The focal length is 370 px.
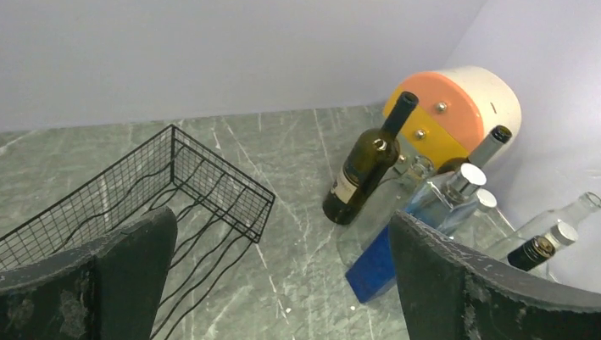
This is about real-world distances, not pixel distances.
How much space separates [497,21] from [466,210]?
2.138 feet

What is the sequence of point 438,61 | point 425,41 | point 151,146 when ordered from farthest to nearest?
1. point 438,61
2. point 425,41
3. point 151,146

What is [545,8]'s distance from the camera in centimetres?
78.4

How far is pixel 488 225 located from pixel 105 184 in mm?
808

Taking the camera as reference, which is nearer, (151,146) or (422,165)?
(422,165)

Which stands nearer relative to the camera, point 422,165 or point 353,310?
point 422,165

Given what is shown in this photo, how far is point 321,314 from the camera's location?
1.943 feet

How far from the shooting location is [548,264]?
0.83 metres

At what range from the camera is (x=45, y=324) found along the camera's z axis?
69 mm

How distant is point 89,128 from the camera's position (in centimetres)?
69.3

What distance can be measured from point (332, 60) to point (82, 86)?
512 mm

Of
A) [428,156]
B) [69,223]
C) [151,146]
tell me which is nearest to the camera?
[69,223]

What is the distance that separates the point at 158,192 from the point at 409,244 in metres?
0.60

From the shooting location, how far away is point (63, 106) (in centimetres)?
65.2

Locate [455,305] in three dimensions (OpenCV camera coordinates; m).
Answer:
(0.037, 0.033, 0.088)

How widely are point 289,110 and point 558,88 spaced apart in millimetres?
593

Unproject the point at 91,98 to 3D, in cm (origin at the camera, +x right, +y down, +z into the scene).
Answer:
(-38.4, -13.1, 66.4)

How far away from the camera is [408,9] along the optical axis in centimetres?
81.4

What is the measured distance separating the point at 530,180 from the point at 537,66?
26.0cm

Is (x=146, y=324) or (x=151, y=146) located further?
(x=151, y=146)

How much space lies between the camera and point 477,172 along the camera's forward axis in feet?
1.41

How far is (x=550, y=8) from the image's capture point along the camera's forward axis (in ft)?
2.54

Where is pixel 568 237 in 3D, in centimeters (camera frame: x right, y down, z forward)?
(38.5, 9.7, 52.5)
